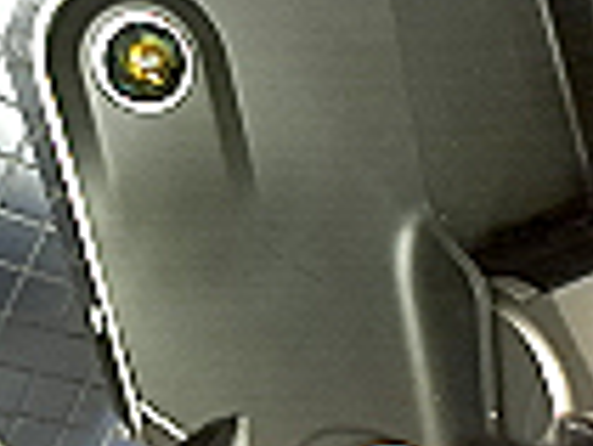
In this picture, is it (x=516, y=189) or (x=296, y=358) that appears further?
(x=516, y=189)

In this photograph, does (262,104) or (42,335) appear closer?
(262,104)

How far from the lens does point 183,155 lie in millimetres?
306

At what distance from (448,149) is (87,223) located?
0.907 ft

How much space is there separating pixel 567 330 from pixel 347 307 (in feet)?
0.453

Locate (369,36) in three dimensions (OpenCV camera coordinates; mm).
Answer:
(51, -129, 352)

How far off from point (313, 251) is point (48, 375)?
0.413 meters

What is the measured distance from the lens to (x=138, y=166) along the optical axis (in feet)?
0.977

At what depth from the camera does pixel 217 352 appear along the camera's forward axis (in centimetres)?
32.0

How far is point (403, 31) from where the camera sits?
40.0 cm

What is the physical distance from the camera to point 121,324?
30.3 cm

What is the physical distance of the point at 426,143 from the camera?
403mm

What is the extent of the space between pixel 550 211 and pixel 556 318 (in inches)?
7.26

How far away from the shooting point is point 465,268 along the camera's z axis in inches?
13.18

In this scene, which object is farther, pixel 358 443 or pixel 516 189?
pixel 516 189

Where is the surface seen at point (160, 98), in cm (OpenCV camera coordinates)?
(-7.7, -7.1, 29.2)

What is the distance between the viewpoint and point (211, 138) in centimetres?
31.1

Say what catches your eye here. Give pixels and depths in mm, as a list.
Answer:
- wide dark grey plate [302, 217]: 338 mm
- round brass-coloured fitting [138, 53]: 280 mm
